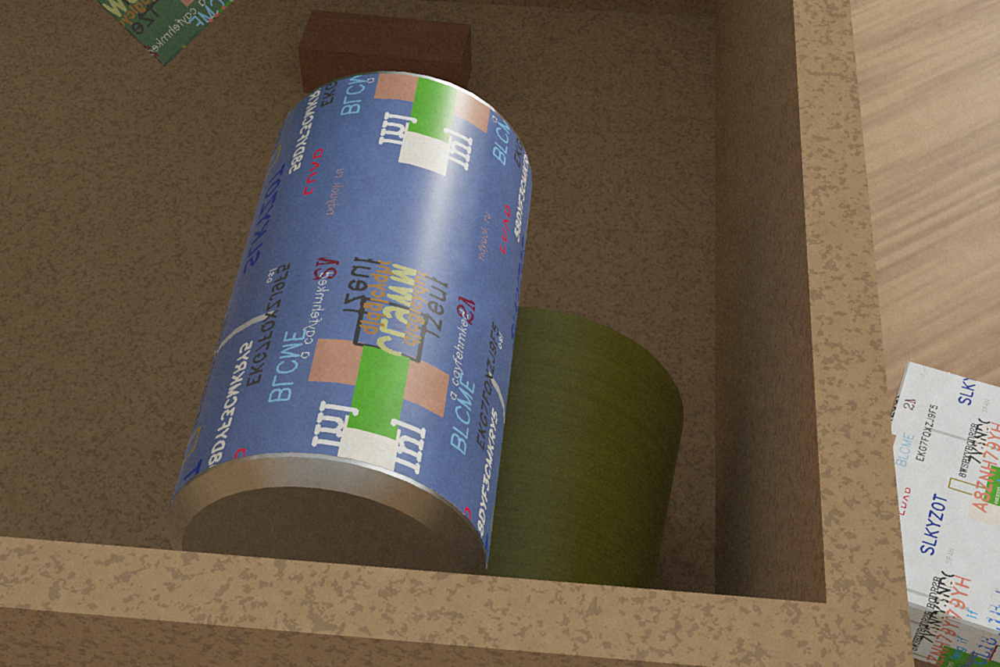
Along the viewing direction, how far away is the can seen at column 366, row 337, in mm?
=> 298 mm.
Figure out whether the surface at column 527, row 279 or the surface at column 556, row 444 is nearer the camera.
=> The surface at column 556, row 444.
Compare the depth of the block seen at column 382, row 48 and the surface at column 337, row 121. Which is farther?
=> The block seen at column 382, row 48.
